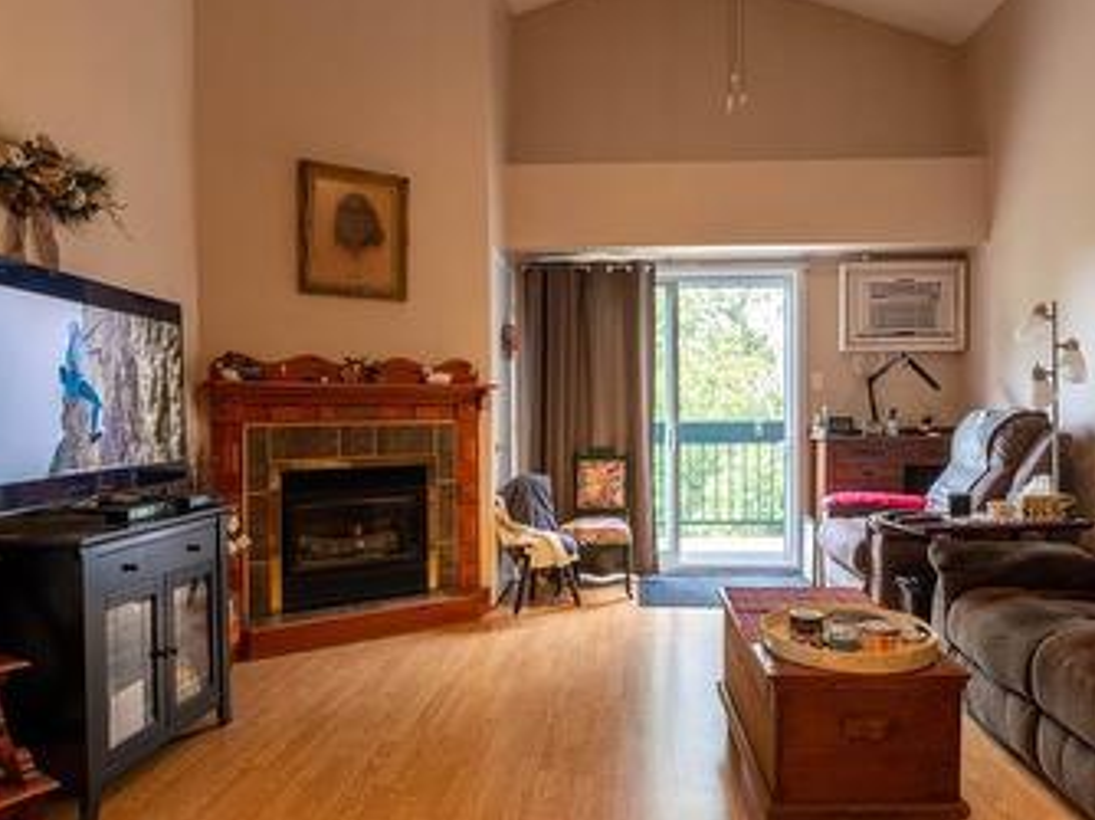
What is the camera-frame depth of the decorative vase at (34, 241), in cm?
290.4
